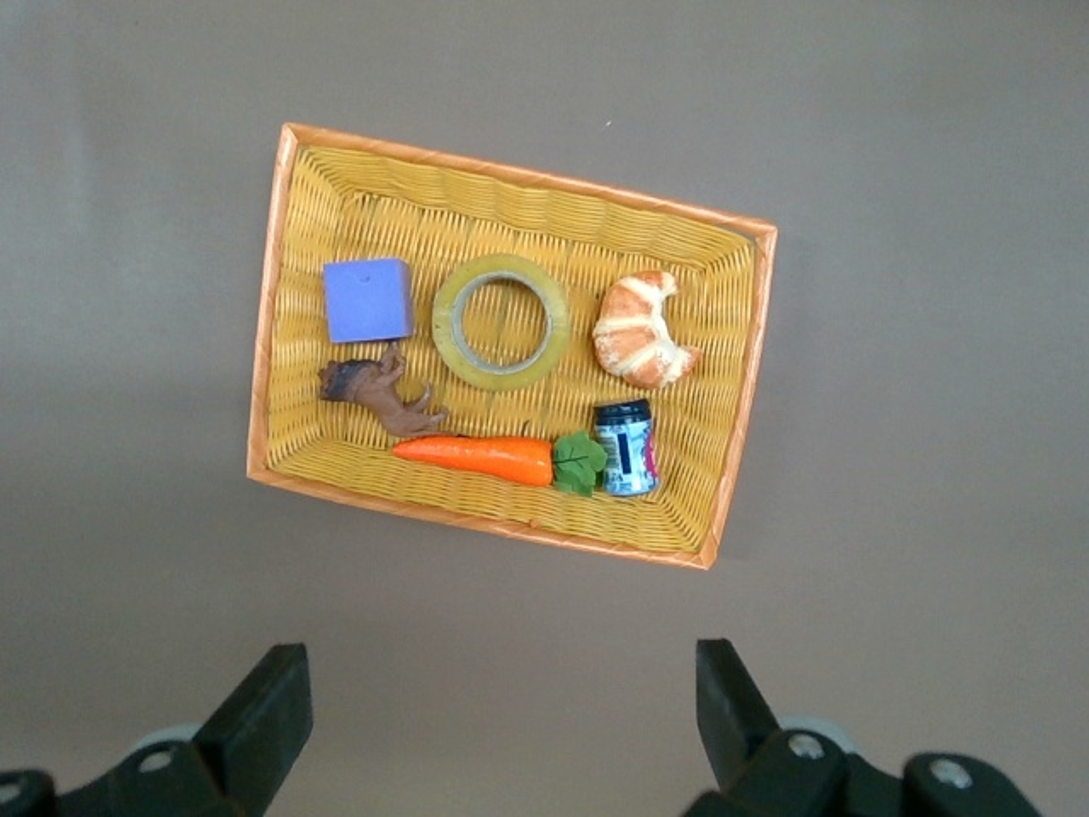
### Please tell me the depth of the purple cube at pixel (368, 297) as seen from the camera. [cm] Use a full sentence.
From the lens, the purple cube at pixel (368, 297) is about 51.5 cm away.

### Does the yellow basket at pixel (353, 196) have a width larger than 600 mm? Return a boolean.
False

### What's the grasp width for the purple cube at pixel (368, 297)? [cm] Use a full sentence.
The purple cube at pixel (368, 297) measures 6.4 cm across.

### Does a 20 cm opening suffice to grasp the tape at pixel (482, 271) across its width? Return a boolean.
True

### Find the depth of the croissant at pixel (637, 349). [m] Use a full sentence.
The croissant at pixel (637, 349) appears at a camera distance of 0.538 m.

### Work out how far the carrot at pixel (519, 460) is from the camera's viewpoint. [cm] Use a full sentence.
Seen from the camera, the carrot at pixel (519, 460) lies at a depth of 56.3 cm.

